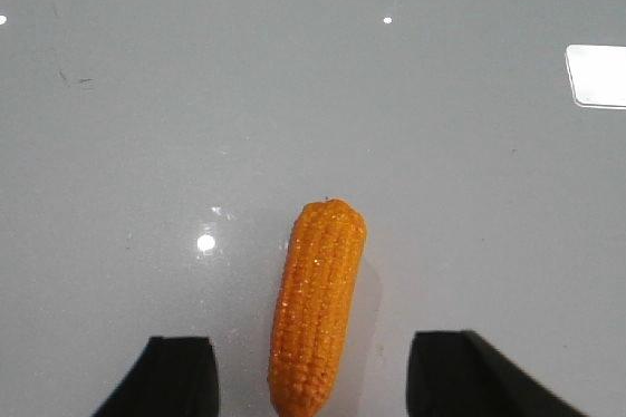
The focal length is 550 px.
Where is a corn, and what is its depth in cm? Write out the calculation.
Location: (327, 241)
Opposite edges: (277, 306), (347, 321)
Size in the image = √((347 − 277)² + (321 − 306)²) = 72 px
Real size ≈ 4.0 cm
Distance = focal length × real size ÷ size in the image = 550 × 4.0 ÷ 72 = 30.6 cm
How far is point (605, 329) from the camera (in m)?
0.330
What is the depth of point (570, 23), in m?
0.481
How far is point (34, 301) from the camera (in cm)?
35.3
